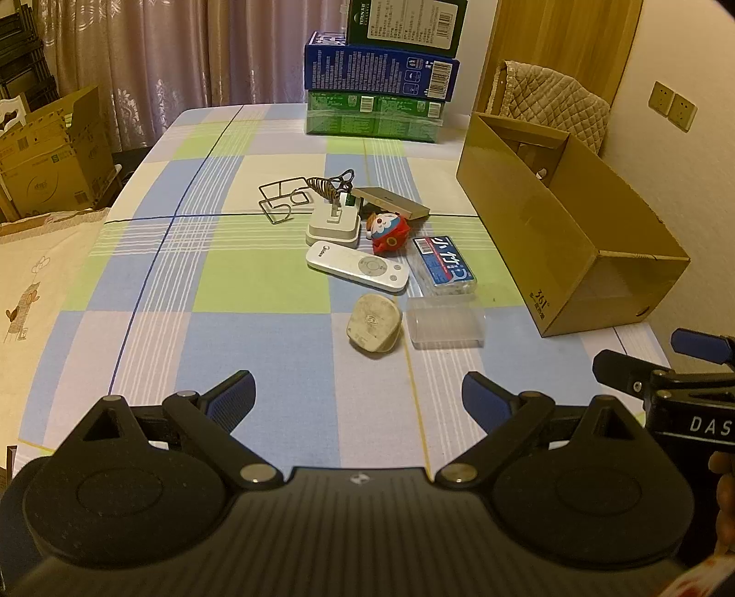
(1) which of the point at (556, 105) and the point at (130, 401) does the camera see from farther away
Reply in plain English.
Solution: Comparing how far the point at (556, 105) and the point at (130, 401) are from the camera, the farther is the point at (556, 105).
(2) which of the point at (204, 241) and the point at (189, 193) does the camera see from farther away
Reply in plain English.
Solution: Comparing how far the point at (204, 241) and the point at (189, 193) are from the camera, the farther is the point at (189, 193).
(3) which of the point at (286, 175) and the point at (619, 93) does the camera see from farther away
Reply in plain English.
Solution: Comparing how far the point at (286, 175) and the point at (619, 93) are from the camera, the farther is the point at (619, 93).
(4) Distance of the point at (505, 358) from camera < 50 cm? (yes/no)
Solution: Yes
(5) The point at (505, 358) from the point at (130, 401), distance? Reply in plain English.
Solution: A straight line from the point at (505, 358) to the point at (130, 401) would be 37.4 cm long.
